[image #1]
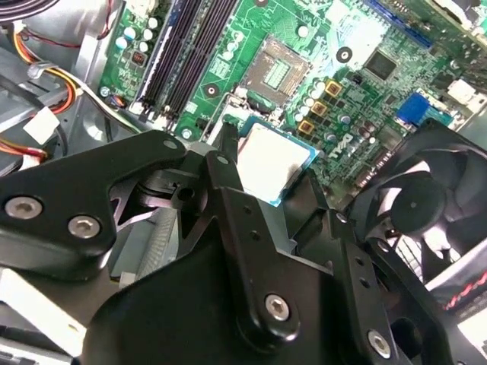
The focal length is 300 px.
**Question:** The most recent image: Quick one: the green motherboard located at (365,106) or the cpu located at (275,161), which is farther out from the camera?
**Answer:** The green motherboard

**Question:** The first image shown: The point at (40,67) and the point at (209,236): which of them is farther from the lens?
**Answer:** The point at (40,67)

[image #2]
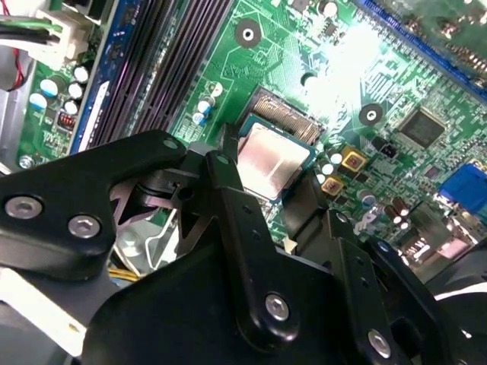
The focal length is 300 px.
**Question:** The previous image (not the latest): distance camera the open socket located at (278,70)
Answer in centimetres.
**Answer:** Approximately 23.1 centimetres

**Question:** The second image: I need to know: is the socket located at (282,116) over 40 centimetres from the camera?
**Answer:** Nope

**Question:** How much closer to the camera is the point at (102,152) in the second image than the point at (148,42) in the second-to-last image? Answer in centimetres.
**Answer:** 12.9 centimetres

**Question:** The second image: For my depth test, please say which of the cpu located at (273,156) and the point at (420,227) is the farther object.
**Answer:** The point at (420,227)

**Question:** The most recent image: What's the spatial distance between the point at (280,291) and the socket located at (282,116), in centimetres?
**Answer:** Approximately 10.4 centimetres

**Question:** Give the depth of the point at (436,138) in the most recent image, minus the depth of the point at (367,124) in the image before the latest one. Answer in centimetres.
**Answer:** -8.8 centimetres

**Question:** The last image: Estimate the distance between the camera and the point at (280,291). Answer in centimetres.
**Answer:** Approximately 6.9 centimetres

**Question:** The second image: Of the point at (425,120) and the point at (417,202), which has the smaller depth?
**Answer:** The point at (425,120)

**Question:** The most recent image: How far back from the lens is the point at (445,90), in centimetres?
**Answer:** Approximately 15.0 centimetres

